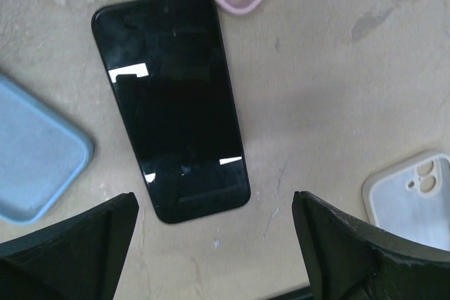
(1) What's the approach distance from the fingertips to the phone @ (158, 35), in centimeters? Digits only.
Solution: 7.2
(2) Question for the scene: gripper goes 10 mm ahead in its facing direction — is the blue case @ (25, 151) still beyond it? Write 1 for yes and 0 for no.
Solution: 1
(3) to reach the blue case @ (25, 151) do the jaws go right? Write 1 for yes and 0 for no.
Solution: 0
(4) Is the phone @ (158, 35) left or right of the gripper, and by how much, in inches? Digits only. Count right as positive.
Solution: -1.3
